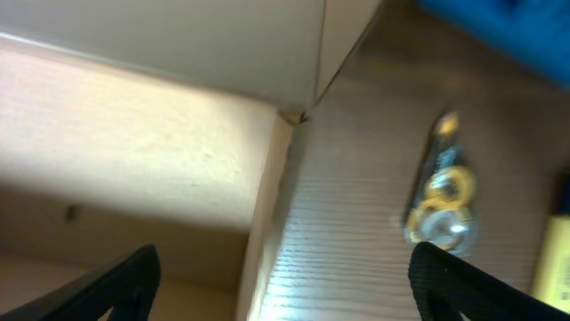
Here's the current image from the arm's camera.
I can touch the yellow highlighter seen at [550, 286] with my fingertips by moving 19.6 cm to the right, 10.1 cm down and 8.3 cm forward.
